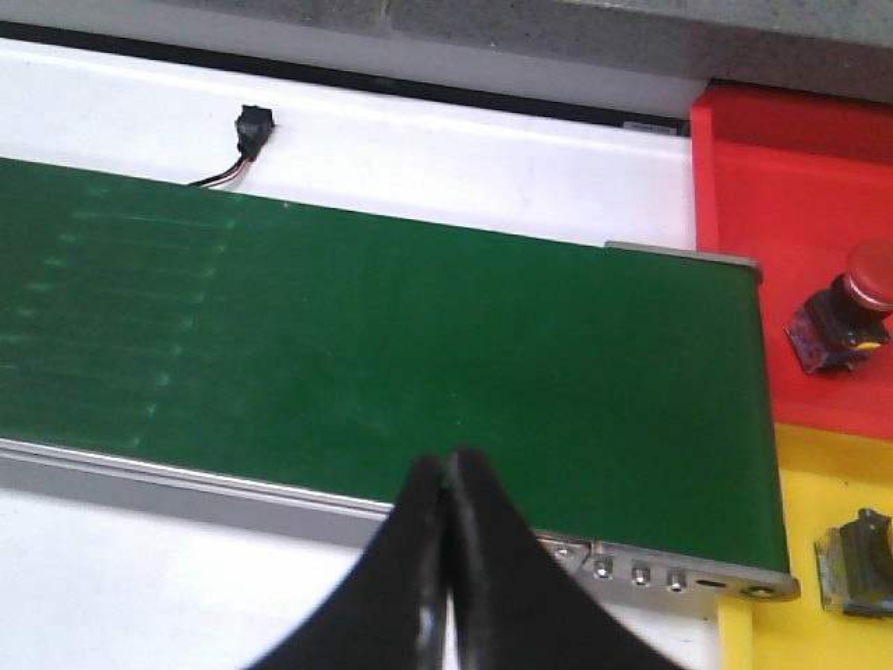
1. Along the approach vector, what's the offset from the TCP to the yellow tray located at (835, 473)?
20.7 cm
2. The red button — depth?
33.9 cm
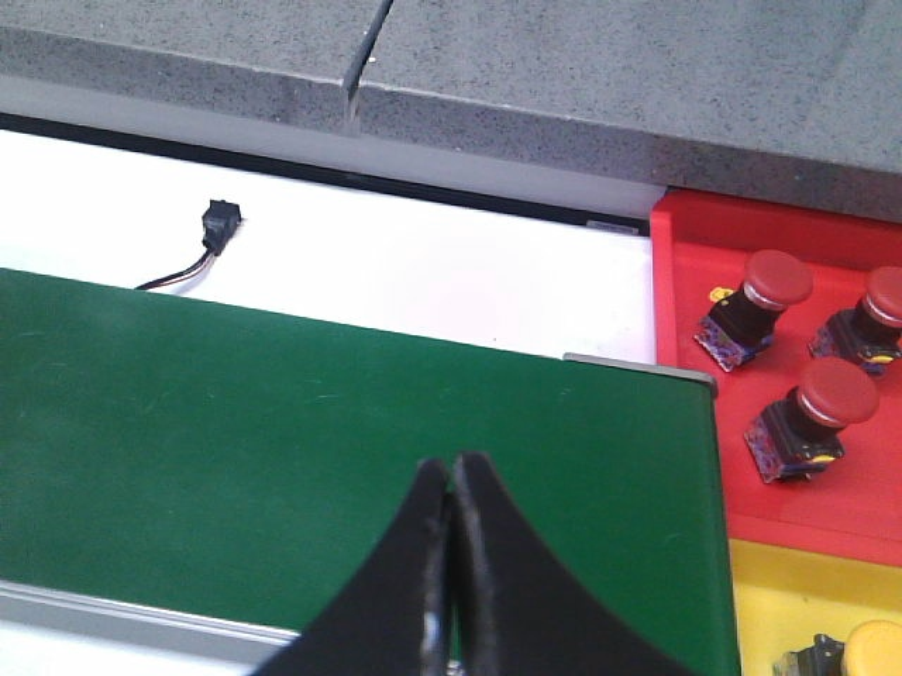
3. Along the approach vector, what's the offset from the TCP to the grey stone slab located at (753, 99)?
39.2 cm
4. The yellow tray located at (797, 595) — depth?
35.6 cm
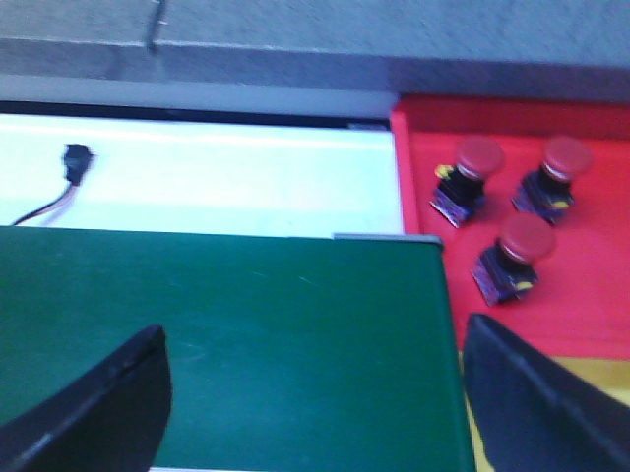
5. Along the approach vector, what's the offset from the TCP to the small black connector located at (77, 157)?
34.0 cm
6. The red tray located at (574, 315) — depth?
38.6 cm
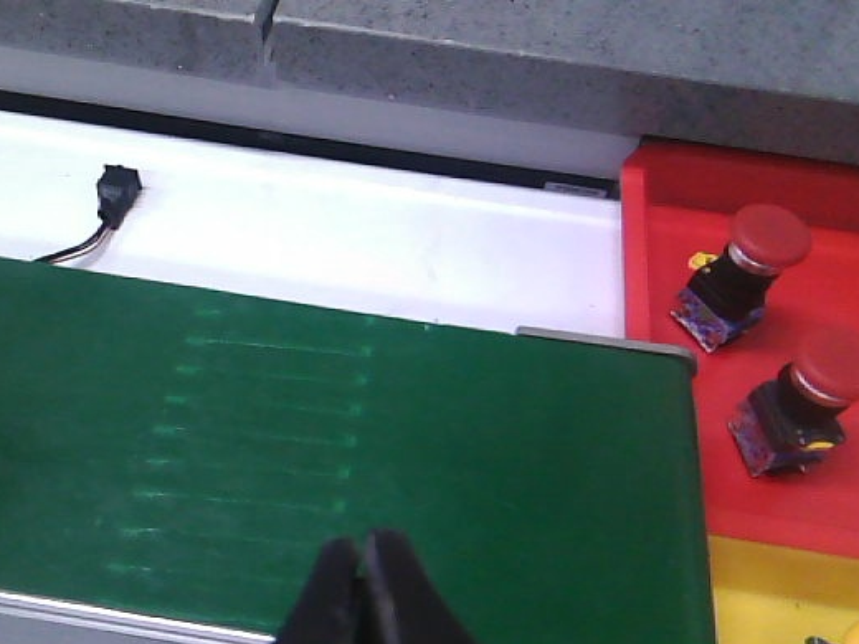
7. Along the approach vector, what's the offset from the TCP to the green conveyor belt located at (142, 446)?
19.1 cm
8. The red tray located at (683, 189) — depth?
49.1 cm
